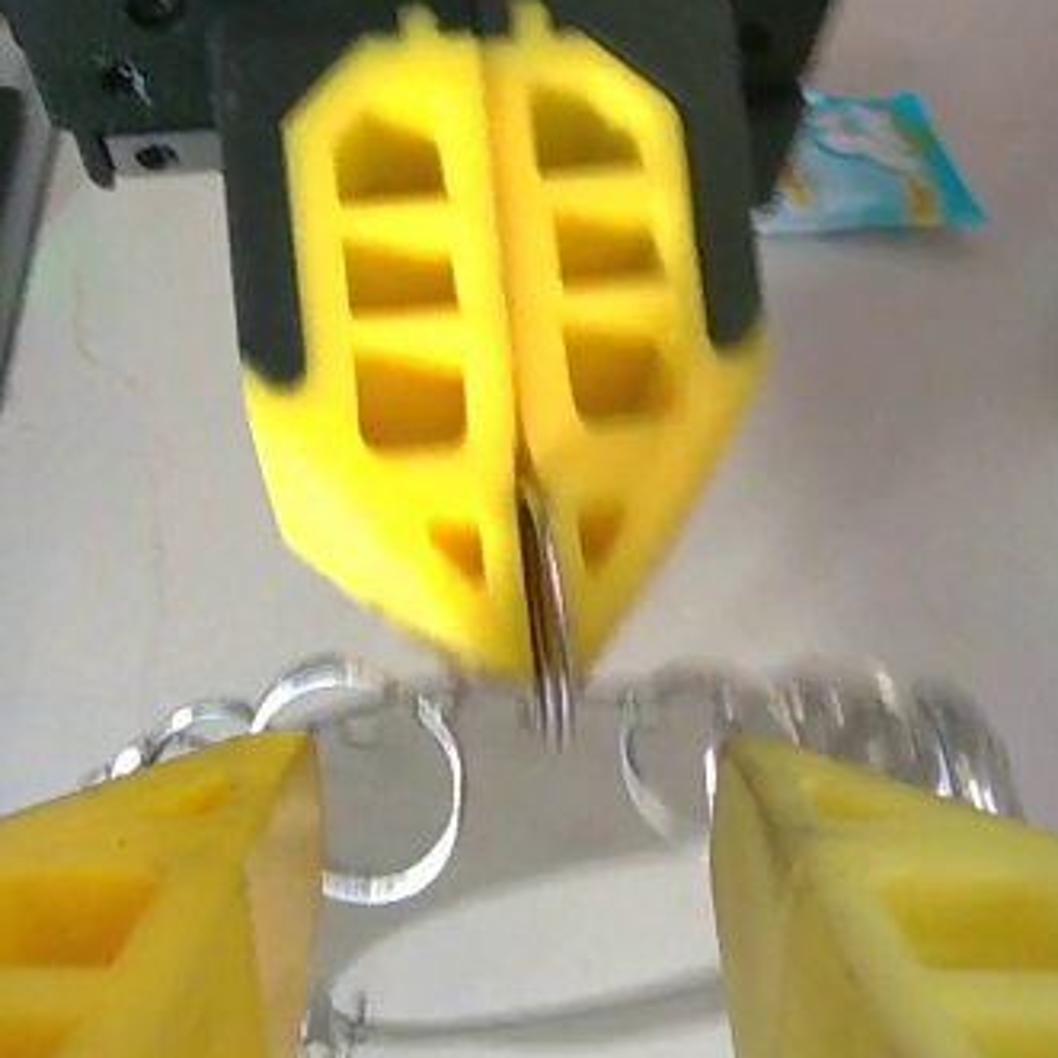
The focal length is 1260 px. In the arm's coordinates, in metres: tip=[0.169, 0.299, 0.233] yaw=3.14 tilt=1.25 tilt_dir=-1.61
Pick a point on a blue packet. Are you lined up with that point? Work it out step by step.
Blue packet: at (871, 167)
Spot straight below the gripper: below the picture
Gap right in the picture ≈ 0.158 m
Gap up in the picture ≈ 0.354 m
Picture right, in the arm's axes = (cos(yaw), sin(yaw)) = (cos(3.14), sin(3.14)) = (-1.000, 0.002)
Picture up, in the arm's axes = (-sin(yaw), cos(yaw)) = (-0.002, -1.000)
Move = gap right × picture right + gap up × picture up = 0.158 × (-1.000, 0.002) + 0.354 × (-0.002, -1.000) = (-0.159, -0.354) m
Target = tip + move = (0.169, 0.299) + (-0.159, -0.354) = (0.010, -0.055) m
Distance to move = √((-0.159)² + (-0.354)²) = 0.388 m
Lined up (within 0.02 m)? 0.388 ≥ 0.02, so no
